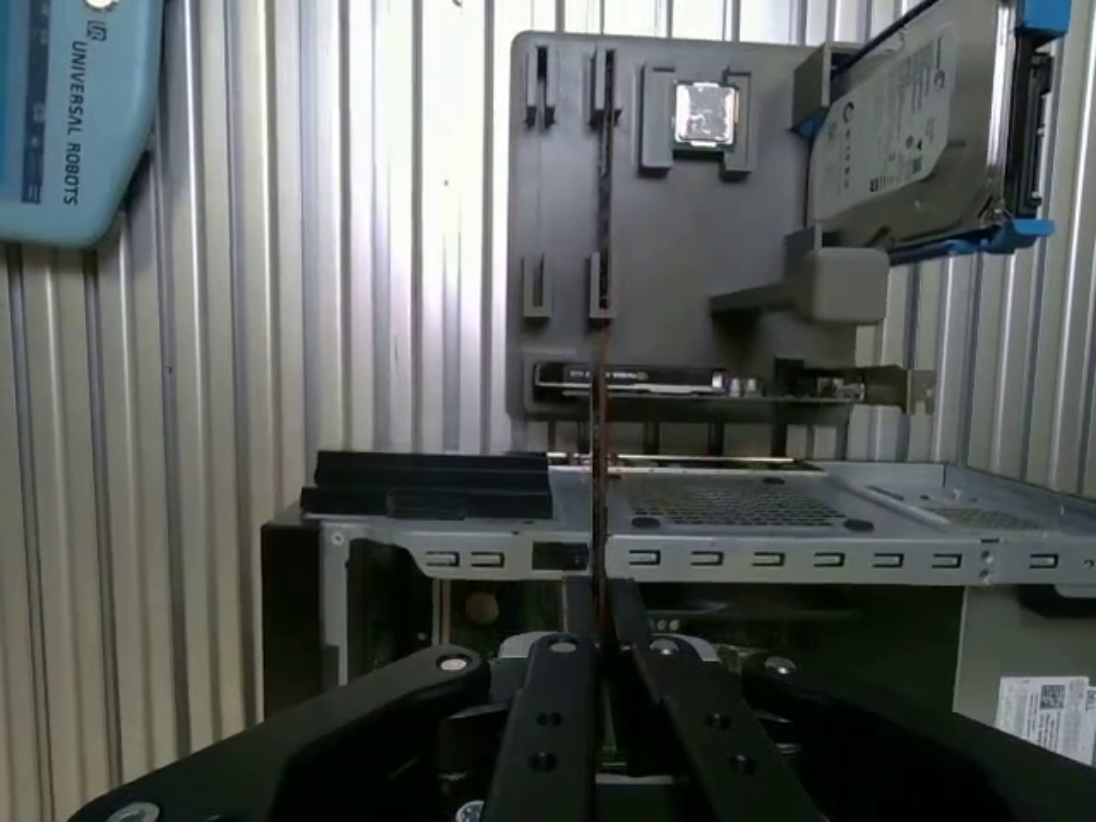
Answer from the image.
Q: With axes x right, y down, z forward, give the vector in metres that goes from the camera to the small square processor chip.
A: (0.085, -0.164, 0.367)
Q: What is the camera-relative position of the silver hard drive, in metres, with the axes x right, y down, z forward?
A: (0.157, -0.126, 0.292)
